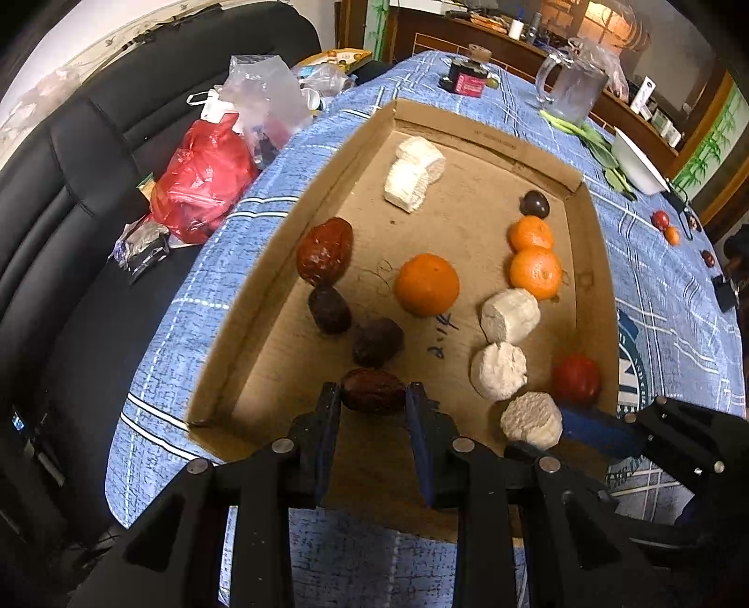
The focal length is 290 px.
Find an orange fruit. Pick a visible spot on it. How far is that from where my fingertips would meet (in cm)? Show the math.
Where the fingertips would meet: at (372, 390), depth ≈ 13.1 cm
Orange fruit: at (427, 285), depth ≈ 13.9 cm
Ahead = object depth - fingertip depth = 13.9 - 13.1 = 0.8 cm
Right of the fingertips ≈ 2.7 cm
Down from the fingertips ≈ -4.9 cm
Total distance = √(ahead² + right² + down²) = √(0.8² + 2.7² + (-4.9)²) = 5.7 cm
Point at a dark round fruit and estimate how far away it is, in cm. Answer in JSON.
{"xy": [534, 203], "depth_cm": 19.6}
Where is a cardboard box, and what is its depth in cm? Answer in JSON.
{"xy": [269, 364], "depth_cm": 14.0}
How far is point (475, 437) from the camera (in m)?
0.13
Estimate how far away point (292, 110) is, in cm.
52.5
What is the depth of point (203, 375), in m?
0.10
